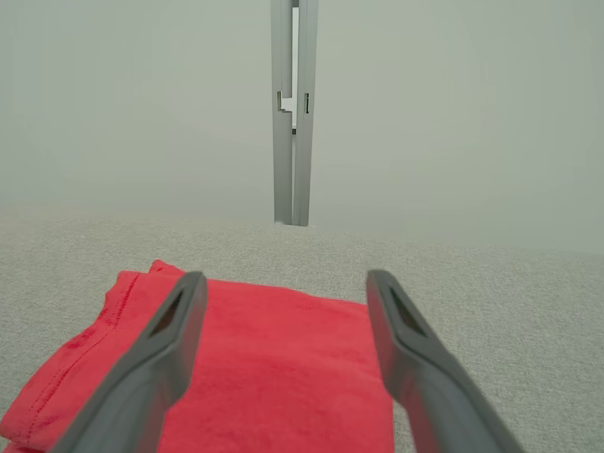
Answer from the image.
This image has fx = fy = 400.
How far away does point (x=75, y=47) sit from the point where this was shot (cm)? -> Approximately 81 cm
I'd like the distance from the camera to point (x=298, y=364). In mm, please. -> Approximately 244 mm
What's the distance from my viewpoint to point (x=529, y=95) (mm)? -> Approximately 705 mm
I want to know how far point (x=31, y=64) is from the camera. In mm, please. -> Approximately 838 mm
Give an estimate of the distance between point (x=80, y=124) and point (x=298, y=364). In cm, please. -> Approximately 86 cm
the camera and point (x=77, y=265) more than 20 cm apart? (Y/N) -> Y
